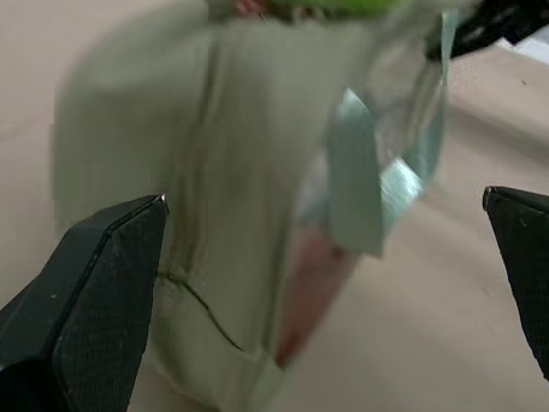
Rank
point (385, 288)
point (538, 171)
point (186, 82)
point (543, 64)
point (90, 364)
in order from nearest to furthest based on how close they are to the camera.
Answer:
1. point (90, 364)
2. point (186, 82)
3. point (385, 288)
4. point (538, 171)
5. point (543, 64)

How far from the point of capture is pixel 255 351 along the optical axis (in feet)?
0.522

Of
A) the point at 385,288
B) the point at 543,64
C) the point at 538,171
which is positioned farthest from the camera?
the point at 543,64

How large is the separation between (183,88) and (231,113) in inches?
0.62

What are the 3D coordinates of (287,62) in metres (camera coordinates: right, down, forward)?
(0.004, -0.039, 0.128)

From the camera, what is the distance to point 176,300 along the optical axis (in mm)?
156

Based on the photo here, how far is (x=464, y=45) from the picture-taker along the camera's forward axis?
33.8cm

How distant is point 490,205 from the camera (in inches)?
3.98

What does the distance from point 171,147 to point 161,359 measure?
0.255ft

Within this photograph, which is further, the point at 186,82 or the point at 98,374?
the point at 186,82

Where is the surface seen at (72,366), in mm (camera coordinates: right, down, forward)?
(-26, 21, 62)

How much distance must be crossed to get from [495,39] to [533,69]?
0.321m

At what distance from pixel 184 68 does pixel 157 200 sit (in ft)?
0.165

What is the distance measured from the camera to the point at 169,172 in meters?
0.142

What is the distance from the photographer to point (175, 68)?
0.437 ft

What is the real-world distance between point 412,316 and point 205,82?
19.0 cm

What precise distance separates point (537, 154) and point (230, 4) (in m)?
0.379

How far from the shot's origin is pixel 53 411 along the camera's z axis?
6.2 cm

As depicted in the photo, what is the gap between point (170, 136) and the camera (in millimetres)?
138

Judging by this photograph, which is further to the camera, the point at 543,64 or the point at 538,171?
the point at 543,64

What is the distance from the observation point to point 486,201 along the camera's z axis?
0.343 feet

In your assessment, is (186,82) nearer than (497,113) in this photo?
Yes

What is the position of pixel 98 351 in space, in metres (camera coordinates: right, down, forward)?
(-0.025, 0.021, 0.069)
